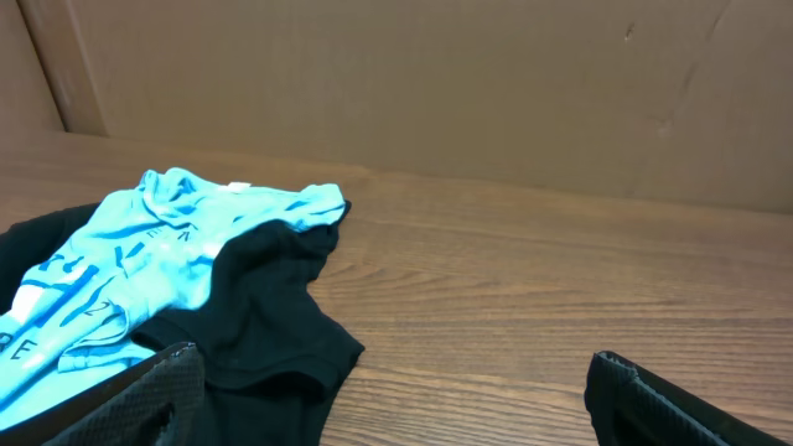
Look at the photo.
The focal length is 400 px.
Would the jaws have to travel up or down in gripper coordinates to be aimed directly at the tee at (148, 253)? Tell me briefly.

Move down.

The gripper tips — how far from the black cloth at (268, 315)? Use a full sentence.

Measured at the fingertips, my distance to the black cloth at (268, 315) is 9.2 in.

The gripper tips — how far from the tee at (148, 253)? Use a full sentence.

Measured at the fingertips, my distance to the tee at (148, 253) is 12.4 in.

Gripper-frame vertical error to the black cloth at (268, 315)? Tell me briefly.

The gripper should go 4.9 in down.

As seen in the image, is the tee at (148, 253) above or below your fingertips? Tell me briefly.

The tee at (148, 253) appears above the fingertips in the image.

